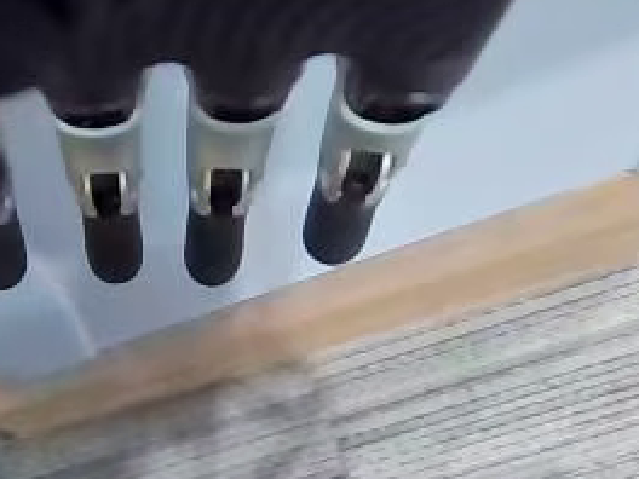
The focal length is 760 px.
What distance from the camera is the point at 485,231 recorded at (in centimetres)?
50.0

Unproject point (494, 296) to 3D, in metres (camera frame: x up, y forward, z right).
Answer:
(-0.046, 0.637, 0.128)

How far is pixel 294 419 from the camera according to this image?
1.961ft

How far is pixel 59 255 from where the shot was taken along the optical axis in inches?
12.63

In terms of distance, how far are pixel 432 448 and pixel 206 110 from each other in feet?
1.652

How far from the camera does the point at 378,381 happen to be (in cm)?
61.3

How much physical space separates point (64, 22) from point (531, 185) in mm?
397

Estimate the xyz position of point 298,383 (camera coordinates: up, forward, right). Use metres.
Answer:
(-0.112, 0.608, -0.014)

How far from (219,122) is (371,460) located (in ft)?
1.533

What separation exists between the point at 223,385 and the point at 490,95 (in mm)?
343

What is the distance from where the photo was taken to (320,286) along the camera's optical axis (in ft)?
1.632

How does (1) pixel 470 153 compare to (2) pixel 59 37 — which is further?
(1) pixel 470 153

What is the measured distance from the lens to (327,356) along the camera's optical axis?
617mm

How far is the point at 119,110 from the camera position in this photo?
0.440 feet

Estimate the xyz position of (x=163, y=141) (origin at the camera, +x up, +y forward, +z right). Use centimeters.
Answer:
(3.3, 25.7, -5.1)

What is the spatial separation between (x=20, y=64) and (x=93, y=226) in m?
0.149

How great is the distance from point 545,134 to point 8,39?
35.1 cm

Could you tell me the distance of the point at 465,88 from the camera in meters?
0.321

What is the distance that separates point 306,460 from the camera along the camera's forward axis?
0.587m
